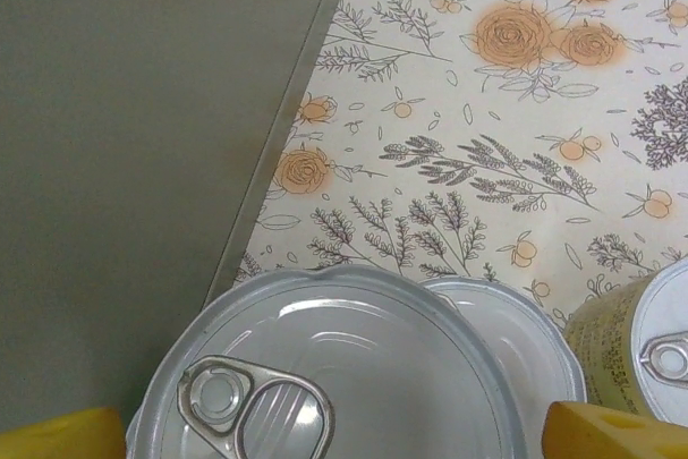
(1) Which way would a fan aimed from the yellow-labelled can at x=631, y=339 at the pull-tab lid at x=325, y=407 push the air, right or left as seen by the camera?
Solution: left
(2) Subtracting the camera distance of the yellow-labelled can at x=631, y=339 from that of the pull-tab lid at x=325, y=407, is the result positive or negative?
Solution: negative
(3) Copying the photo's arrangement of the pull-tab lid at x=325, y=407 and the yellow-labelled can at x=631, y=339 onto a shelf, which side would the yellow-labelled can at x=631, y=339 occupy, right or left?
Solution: right
